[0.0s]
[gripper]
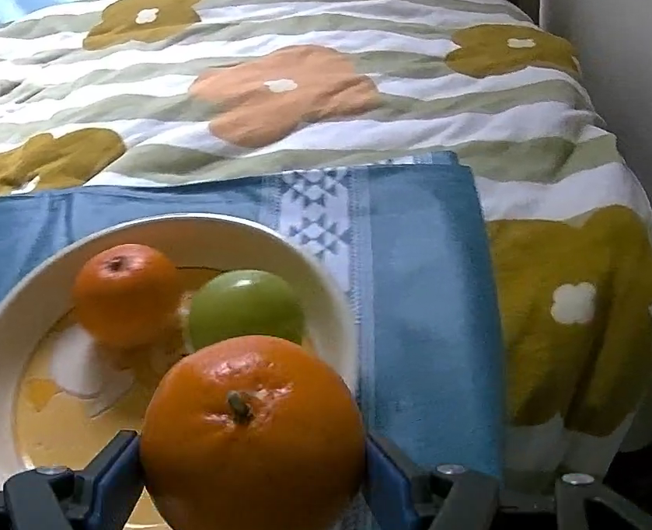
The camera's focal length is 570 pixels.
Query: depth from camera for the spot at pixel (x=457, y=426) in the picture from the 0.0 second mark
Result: The camera's distance to the spot at pixel (x=457, y=426) in the picture from the 0.0 second mark comes out to 25.6 centimeters.
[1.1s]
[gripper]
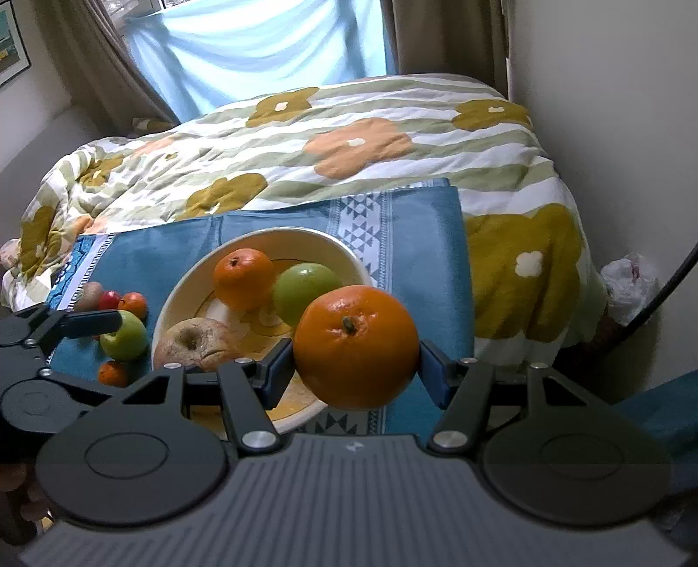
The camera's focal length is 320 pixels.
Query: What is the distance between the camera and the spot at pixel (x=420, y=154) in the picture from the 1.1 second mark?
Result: The spot at pixel (x=420, y=154) in the picture from the 1.1 second mark appears at a camera distance of 73.7 centimeters.
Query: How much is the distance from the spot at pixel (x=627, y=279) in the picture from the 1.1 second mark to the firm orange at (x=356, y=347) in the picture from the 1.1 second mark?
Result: A straight line from the spot at pixel (x=627, y=279) in the picture from the 1.1 second mark to the firm orange at (x=356, y=347) in the picture from the 1.1 second mark would be 68.1 centimeters long.
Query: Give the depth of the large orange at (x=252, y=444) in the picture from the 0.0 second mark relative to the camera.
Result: From the lens, the large orange at (x=252, y=444) in the picture from the 0.0 second mark is about 10.9 centimeters away.
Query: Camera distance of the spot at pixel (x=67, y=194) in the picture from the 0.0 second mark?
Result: The estimated depth of the spot at pixel (x=67, y=194) in the picture from the 0.0 second mark from the camera is 40.5 centimeters.
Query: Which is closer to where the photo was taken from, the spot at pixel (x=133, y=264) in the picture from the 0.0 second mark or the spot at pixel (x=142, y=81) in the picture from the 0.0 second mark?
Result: Measured from the camera, the closer of the spot at pixel (x=133, y=264) in the picture from the 0.0 second mark and the spot at pixel (x=142, y=81) in the picture from the 0.0 second mark is the spot at pixel (x=133, y=264) in the picture from the 0.0 second mark.
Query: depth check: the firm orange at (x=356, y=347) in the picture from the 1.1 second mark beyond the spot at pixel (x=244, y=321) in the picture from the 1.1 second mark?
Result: no
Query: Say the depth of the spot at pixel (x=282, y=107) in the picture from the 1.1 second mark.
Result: Relative to the camera, the spot at pixel (x=282, y=107) in the picture from the 1.1 second mark sits at a depth of 106.5 centimeters.
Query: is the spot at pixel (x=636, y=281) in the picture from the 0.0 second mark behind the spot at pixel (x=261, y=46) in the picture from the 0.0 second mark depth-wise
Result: no
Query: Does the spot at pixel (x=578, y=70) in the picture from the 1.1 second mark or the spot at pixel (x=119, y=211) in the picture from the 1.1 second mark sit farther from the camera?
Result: Out of the spot at pixel (x=578, y=70) in the picture from the 1.1 second mark and the spot at pixel (x=119, y=211) in the picture from the 1.1 second mark, the one further from the camera is the spot at pixel (x=119, y=211) in the picture from the 1.1 second mark.
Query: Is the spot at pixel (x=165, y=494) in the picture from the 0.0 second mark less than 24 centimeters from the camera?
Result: yes
